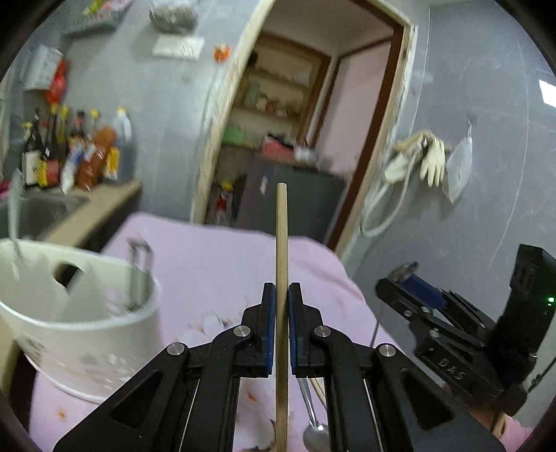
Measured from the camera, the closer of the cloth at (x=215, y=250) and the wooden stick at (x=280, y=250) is the wooden stick.
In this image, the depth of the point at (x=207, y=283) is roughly 30.8 cm.
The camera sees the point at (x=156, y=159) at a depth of 61.6 cm.
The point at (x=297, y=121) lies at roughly 191.8 cm from the camera.
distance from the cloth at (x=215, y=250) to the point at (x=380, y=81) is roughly 144.1 cm
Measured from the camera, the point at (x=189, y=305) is 25.9 cm away.
